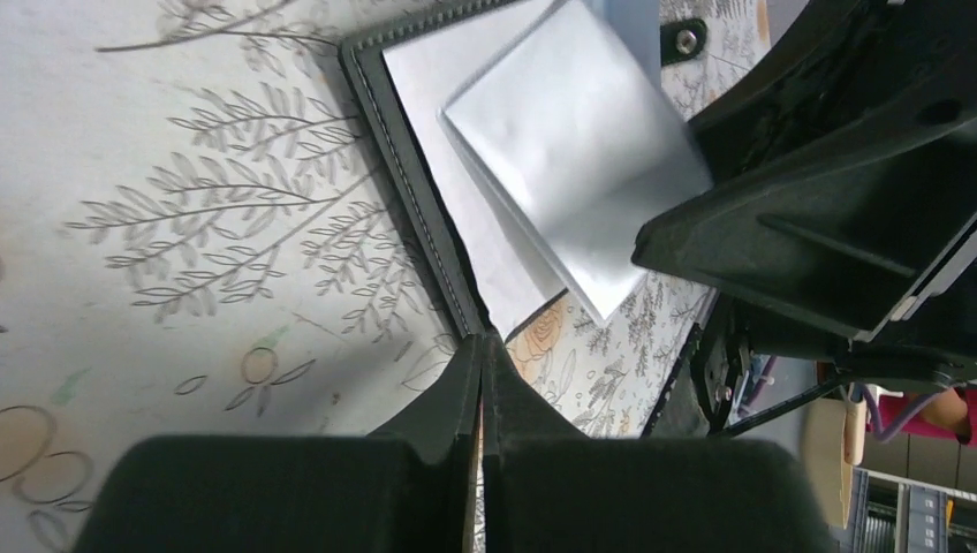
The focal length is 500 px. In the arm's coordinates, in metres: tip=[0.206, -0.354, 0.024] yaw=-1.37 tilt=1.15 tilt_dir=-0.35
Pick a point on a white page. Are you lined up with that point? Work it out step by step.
White page: pixel (432, 63)
Spot straight below the gripper: (445, 340)
Offset right in the picture: about -0.022 m
Offset up in the picture: about 0.077 m
Picture right, in the arm's axes = (cos(yaw), sin(yaw)) = (cos(-1.37), sin(-1.37)) = (0.199, -0.980)
Picture up, in the arm's axes = (-sin(yaw), cos(yaw)) = (0.980, 0.199)
Move = offset right * picture right + offset up * picture up = -0.022 * (0.199, -0.980) + 0.077 * (0.980, 0.199) = (0.071, 0.037) m
Target = tip + move = (0.206, -0.354) + (0.071, 0.037) = (0.277, -0.317) m
Distance to move = sqrt(0.071^2 + 0.037^2) = 0.080 m
Lined up (within 0.02 m)? 0.080 >= 0.02, so no
